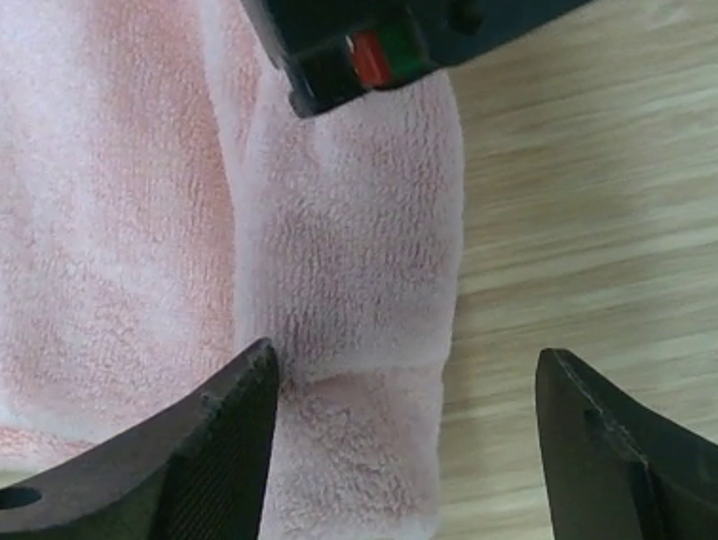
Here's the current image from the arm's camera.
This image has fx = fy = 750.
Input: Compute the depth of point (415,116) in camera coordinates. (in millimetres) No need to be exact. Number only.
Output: 154
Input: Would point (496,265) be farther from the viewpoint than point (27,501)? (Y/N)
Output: Y.
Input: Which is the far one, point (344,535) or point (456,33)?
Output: point (344,535)
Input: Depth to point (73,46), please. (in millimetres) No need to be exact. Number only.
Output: 189
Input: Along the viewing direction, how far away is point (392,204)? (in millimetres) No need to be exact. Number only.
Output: 156
